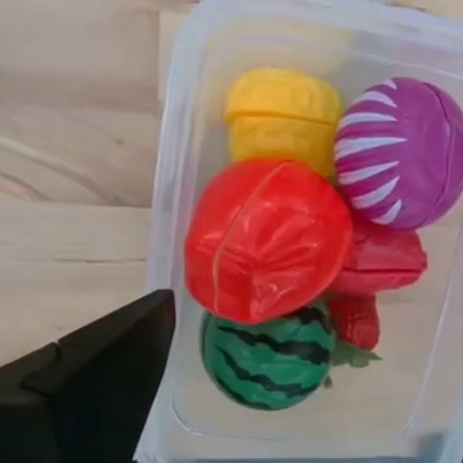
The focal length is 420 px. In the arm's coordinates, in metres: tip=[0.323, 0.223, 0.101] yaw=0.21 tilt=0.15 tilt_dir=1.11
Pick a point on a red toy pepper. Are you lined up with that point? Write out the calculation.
Red toy pepper: at (269, 233)
Spot straight below the gripper: (311, 267)
Offset right in the picture ≈ -0.014 m
Offset up in the picture ≈ 0.011 m
Picture right, in the arm's axes = (cos(yaw), sin(yaw)) = (cos(0.21), sin(0.21)) = (0.978, 0.208)
Picture up, in the arm's axes = (-sin(yaw), cos(yaw)) = (-0.208, 0.978)
Move = offset right × picture right + offset up × picture up = -0.014 × (0.978, 0.208) + 0.011 × (-0.208, 0.978) = (-0.016, 0.008) m
Goal = tip + move = (0.323, 0.223) + (-0.016, 0.008) = (0.307, 0.231) m
Length of the move = √((-0.016)² + 0.008²) = 0.018 m
Lined up (within 0.02 m)? 0.018 < 0.02, so yes
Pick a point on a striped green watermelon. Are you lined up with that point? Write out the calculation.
Striped green watermelon: at (266, 359)
Spot straight below the gripper: (311, 267)
Offset right in the picture ≈ -0.015 m
Offset up in the picture ≈ -0.046 m
Picture right, in the arm's axes = (cos(yaw), sin(yaw)) = (cos(0.21), sin(0.21)) = (0.978, 0.208)
Picture up, in the arm's axes = (-sin(yaw), cos(yaw)) = (-0.208, 0.978)
Move = offset right × picture right + offset up × picture up = -0.015 × (0.978, 0.208) + (-0.046) × (-0.208, 0.978) = (-0.005, -0.048) m
Goal = tip + move = (0.323, 0.223) + (-0.005, -0.048) = (0.318, 0.175) m
Length of the move = √((-0.005)² + (-0.048)²) = 0.048 m
Lined up (within 0.02 m)? 0.048 ≥ 0.02, so no
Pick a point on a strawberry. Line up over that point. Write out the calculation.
Strawberry: at (355, 317)
Spot straight below the gripper: (311, 267)
Offset right in the picture ≈ 0.028 m
Offset up in the picture ≈ -0.040 m
Picture right, in the arm's axes = (cos(yaw), sin(yaw)) = (cos(0.21), sin(0.21)) = (0.978, 0.208)
Picture up, in the arm's axes = (-sin(yaw), cos(yaw)) = (-0.208, 0.978)
Move = offset right × picture right + offset up × picture up = 0.028 × (0.978, 0.208) + (-0.040) × (-0.208, 0.978) = (0.036, -0.033) m
Goal = tip + move = (0.323, 0.223) + (0.036, -0.033) = (0.359, 0.190) m
Length of the move = √(0.036² + (-0.033)²) = 0.049 m
Lined up to begin with (within 0.02 m)? 0.049 ≥ 0.02, so no
